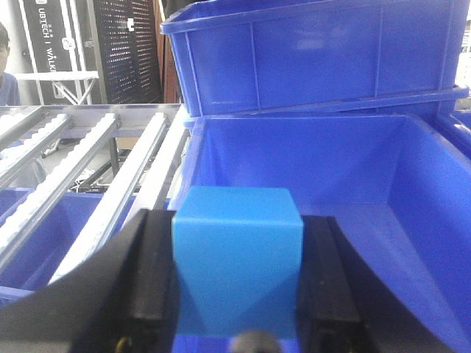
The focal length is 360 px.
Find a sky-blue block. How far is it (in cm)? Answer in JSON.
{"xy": [238, 235], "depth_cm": 9.6}
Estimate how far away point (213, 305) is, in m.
0.102
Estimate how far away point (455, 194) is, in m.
0.436
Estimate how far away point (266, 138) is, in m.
0.591
